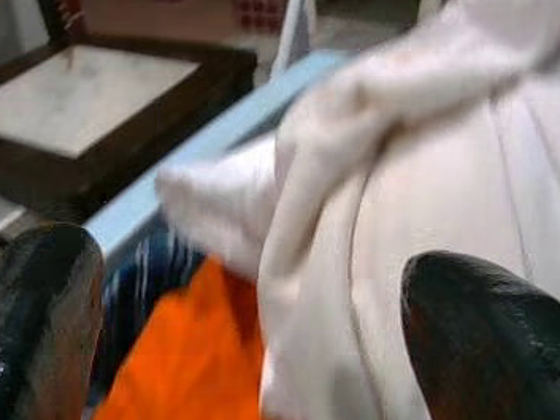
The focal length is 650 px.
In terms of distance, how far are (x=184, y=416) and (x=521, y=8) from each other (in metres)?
0.192

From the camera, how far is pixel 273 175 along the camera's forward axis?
25.2 cm

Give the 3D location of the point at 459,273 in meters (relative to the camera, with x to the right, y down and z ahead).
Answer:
(0.025, 0.009, 0.093)

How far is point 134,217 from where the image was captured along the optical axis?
333 mm

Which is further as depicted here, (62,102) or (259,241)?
(62,102)

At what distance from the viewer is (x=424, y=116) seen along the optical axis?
0.756ft

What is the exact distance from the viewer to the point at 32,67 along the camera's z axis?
1.033 meters

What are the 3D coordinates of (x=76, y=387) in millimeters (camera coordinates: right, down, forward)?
(-28, 24, 85)

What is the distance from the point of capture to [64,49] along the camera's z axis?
3.555 feet

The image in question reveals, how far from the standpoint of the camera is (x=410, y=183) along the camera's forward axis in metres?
0.214

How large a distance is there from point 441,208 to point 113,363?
173 millimetres

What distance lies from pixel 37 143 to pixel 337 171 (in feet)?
2.322

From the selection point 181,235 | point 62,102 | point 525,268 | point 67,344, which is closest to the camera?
point 67,344

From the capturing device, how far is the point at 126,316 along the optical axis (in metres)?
0.305

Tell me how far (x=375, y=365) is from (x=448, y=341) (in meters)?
0.090

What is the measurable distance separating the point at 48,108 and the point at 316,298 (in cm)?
81.8

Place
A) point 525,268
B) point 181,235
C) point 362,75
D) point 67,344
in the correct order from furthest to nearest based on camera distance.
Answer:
point 181,235 > point 362,75 > point 525,268 > point 67,344

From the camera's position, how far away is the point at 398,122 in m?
0.231

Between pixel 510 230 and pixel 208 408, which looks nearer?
pixel 510 230

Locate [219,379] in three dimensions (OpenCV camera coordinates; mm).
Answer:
(-25, 69, 259)

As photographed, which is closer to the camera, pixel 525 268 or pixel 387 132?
pixel 525 268

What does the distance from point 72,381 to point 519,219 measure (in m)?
0.148

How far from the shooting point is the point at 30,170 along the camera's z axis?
78.4cm
